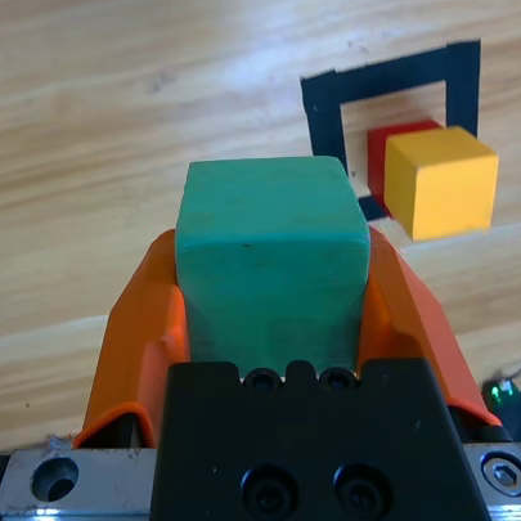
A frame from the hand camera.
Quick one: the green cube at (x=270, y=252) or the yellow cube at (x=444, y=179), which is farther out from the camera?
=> the yellow cube
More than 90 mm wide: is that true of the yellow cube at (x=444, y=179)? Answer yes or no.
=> no
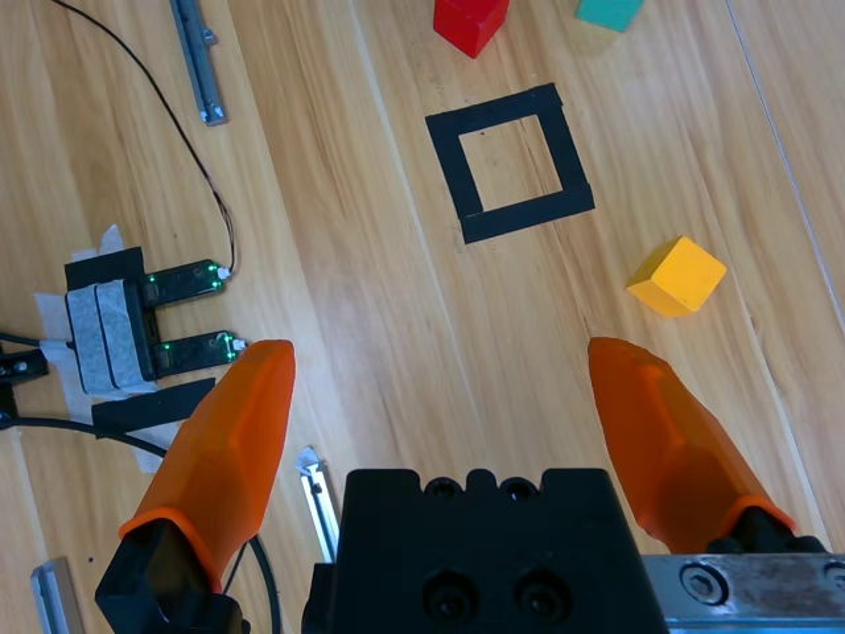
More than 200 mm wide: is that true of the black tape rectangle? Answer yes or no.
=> no
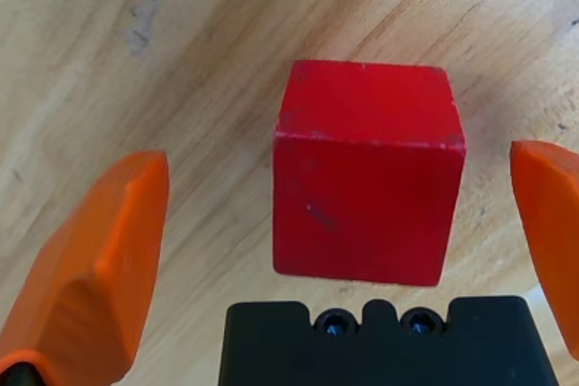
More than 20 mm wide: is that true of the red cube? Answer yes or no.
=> yes
